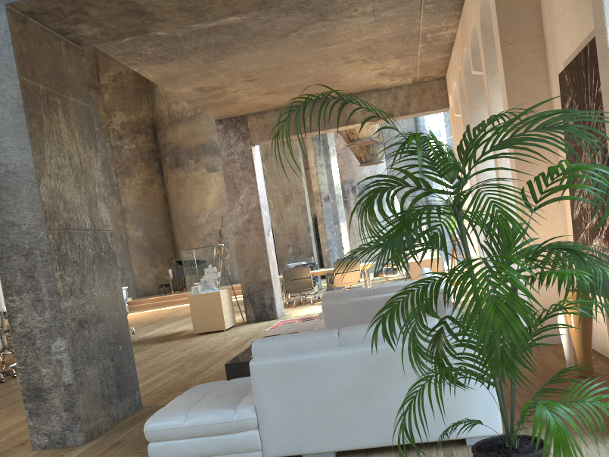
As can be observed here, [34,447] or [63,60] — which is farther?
[63,60]

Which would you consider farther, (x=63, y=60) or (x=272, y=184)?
(x=272, y=184)

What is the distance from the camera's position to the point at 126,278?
26.6m

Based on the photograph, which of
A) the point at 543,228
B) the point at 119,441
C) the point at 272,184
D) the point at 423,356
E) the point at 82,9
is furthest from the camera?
the point at 272,184

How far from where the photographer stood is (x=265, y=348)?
384cm

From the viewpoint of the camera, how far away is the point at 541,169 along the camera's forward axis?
20.0 ft

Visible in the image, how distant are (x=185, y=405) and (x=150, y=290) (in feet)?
79.5

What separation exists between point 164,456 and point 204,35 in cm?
557

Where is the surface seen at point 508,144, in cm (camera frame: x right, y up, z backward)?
(80, 32, -265)

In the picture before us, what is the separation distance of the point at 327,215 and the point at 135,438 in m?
14.0

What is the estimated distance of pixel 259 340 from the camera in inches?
154

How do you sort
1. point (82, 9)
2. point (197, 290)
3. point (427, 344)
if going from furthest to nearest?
point (197, 290) → point (82, 9) → point (427, 344)

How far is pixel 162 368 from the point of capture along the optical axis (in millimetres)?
8318

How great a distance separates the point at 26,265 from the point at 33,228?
11.1 inches

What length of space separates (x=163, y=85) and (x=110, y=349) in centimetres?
526

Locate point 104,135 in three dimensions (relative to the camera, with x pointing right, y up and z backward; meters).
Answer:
(-7.94, 3.66, -27.06)

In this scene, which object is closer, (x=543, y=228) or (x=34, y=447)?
(x=34, y=447)

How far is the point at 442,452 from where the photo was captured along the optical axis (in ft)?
11.5

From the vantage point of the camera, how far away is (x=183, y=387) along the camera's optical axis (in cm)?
673

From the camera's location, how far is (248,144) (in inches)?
497

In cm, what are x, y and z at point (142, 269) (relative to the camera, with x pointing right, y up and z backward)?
(-668, -171, -2746)

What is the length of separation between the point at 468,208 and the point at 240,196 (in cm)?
1037

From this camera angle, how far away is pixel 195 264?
3966cm
